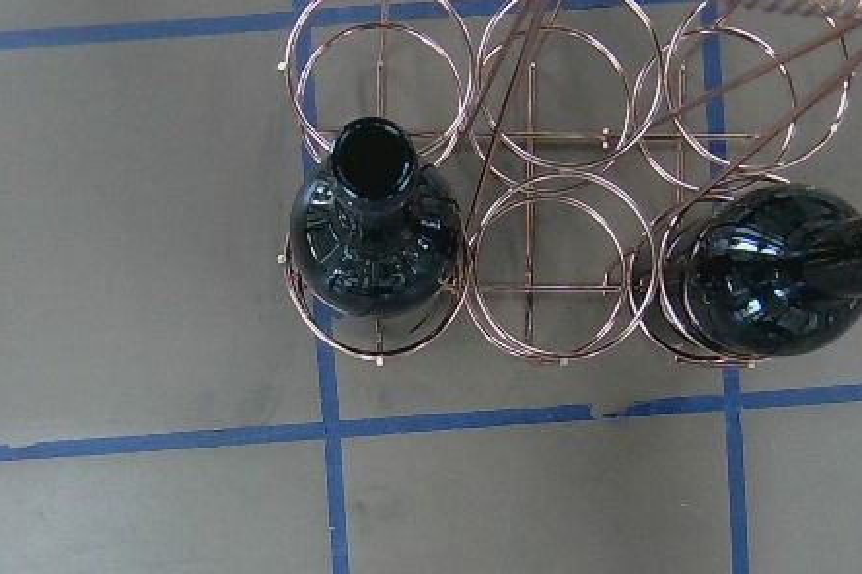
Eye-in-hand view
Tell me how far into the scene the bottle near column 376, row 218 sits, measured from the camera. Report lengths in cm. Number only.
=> 29.9
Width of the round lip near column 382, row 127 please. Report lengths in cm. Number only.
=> 2.5
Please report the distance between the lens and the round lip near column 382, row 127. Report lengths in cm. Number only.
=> 27.3
